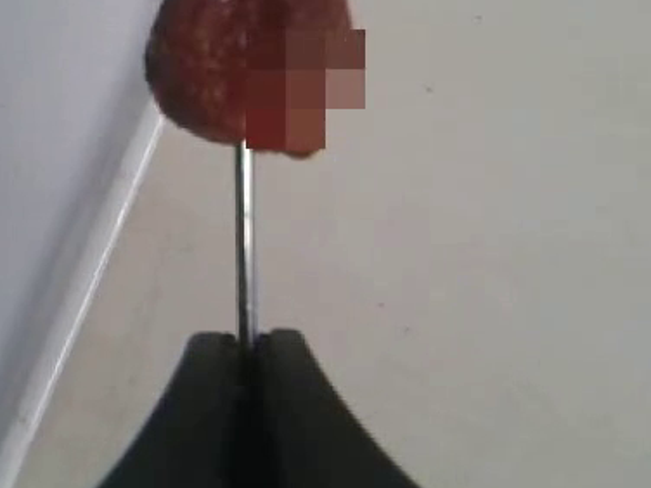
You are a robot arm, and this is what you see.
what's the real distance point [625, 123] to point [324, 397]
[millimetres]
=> Around 133 millimetres.
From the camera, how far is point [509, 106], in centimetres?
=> It's 20.9 centimetres away.
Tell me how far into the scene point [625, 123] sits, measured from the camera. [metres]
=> It's roughly 0.203 metres from the lens.
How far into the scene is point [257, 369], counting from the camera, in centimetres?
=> Its depth is about 10.6 centimetres.
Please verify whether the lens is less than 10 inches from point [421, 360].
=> yes
